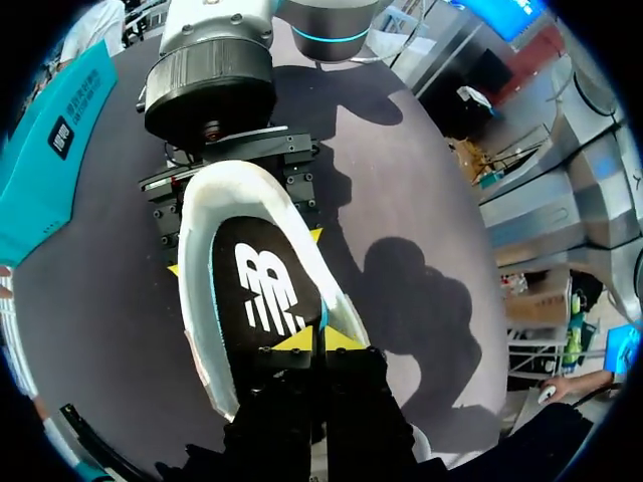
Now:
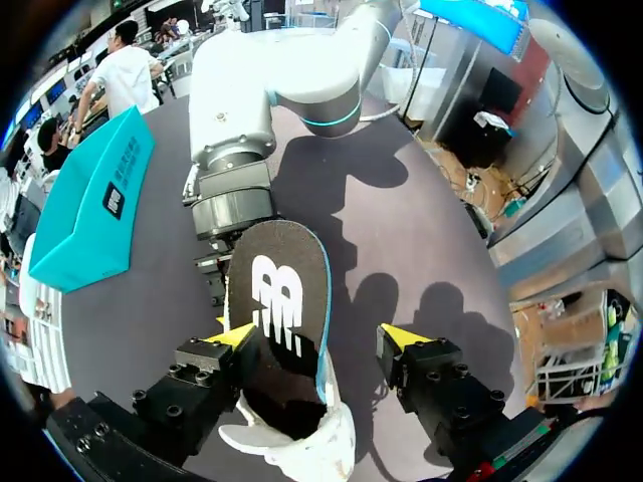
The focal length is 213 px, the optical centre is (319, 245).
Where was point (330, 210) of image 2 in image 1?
[319, 137]
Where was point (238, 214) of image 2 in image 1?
[223, 66]
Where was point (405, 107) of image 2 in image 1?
[389, 66]
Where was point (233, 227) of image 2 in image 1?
[210, 84]
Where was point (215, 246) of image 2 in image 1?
[172, 160]
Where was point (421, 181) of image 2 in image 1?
[416, 126]
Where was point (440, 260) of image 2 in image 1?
[438, 209]
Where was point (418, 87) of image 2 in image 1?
[404, 52]
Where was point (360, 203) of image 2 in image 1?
[352, 135]
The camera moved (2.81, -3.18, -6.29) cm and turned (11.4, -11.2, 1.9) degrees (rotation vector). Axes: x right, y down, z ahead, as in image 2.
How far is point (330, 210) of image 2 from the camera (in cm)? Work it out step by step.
Same point in image 1: (319, 137)
Lens distortion: too large to triangulate
Depth by eye ≈ 32.7 cm
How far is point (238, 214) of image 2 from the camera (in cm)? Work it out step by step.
Same point in image 1: (223, 66)
Lens distortion: too large to triangulate
Depth by eye ≈ 13.3 cm
